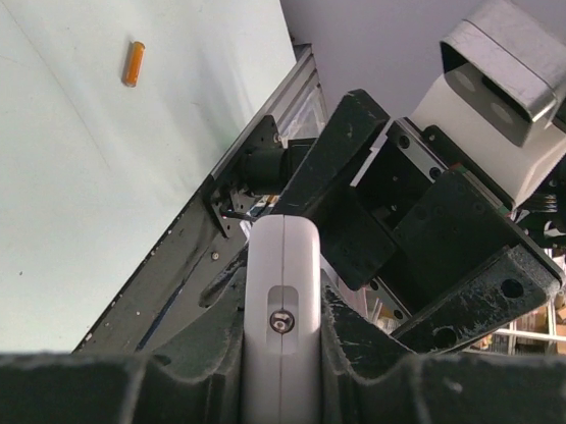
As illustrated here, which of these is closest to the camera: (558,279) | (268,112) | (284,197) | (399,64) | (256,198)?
(558,279)

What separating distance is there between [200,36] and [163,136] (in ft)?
0.450

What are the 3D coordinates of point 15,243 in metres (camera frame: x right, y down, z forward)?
(-0.199, 0.023, 0.328)

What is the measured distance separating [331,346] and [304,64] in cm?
74.5

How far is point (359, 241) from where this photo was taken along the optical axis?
0.217 meters

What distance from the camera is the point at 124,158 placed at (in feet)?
1.378

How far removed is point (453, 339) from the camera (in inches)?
6.81

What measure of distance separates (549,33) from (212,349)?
139 millimetres

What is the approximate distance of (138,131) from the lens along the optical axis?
17.06 inches

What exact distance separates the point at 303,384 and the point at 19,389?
60 mm

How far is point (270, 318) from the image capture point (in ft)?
0.296

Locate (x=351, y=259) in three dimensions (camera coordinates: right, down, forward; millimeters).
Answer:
(35, 24, 222)

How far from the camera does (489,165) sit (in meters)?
0.182

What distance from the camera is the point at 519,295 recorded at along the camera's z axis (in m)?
0.158

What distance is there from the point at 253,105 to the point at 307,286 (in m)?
0.562

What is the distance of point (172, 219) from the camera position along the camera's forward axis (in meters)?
0.484

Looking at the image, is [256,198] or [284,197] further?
[256,198]

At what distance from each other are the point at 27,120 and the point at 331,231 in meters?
0.255

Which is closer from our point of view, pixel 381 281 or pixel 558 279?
pixel 558 279

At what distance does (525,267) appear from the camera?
0.157 metres

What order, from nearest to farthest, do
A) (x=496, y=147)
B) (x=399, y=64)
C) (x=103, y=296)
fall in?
(x=496, y=147) < (x=103, y=296) < (x=399, y=64)

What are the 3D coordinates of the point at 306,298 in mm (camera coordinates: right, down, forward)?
(5, 18, 92)

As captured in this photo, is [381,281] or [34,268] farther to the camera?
[34,268]
